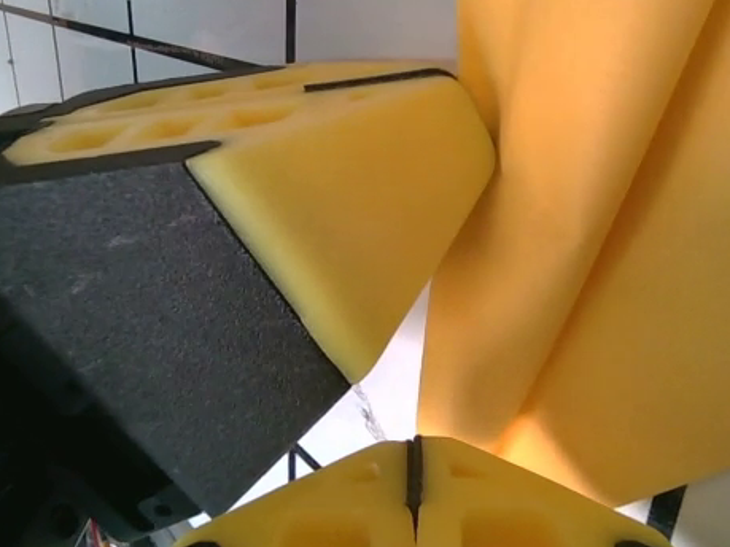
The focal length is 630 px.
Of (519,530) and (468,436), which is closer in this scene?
(519,530)

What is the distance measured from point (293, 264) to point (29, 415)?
50 millimetres

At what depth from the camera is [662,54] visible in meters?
0.07

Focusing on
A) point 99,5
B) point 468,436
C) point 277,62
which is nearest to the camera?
point 468,436

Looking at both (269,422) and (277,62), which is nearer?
(269,422)

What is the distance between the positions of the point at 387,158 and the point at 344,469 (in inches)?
1.57

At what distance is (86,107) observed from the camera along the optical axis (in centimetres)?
10.4

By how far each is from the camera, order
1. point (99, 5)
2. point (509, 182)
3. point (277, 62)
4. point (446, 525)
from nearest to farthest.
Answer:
point (446, 525) < point (509, 182) < point (277, 62) < point (99, 5)

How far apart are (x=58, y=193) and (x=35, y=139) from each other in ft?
0.08

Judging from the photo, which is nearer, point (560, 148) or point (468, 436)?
point (560, 148)

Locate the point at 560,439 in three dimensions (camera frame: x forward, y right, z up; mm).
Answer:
(101, 32, -27)

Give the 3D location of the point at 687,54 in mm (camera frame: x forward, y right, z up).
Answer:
(67, 36, 25)

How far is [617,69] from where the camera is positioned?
6.9cm

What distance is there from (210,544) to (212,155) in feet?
0.13

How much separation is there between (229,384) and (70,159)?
0.03 meters

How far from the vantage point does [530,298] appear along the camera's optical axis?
90 mm

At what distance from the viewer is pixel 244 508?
0.238ft

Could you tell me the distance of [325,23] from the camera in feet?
0.41

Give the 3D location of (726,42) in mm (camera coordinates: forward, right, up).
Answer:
(66, 40, 26)

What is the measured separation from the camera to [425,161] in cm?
8.2

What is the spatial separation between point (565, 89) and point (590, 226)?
18 mm

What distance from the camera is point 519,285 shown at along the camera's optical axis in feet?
0.30

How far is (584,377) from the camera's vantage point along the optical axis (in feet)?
0.31
